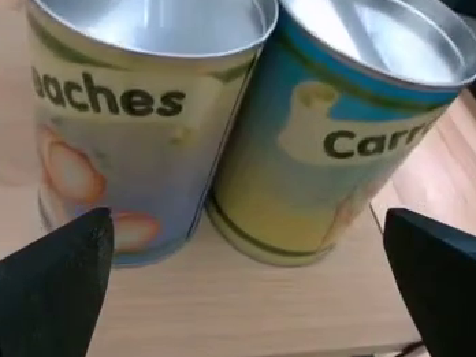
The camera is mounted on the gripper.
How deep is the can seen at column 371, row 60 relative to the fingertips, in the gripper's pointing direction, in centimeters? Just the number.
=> 2.9
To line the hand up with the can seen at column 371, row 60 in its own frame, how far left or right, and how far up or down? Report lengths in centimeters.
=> right: 3.3, up: 3.5
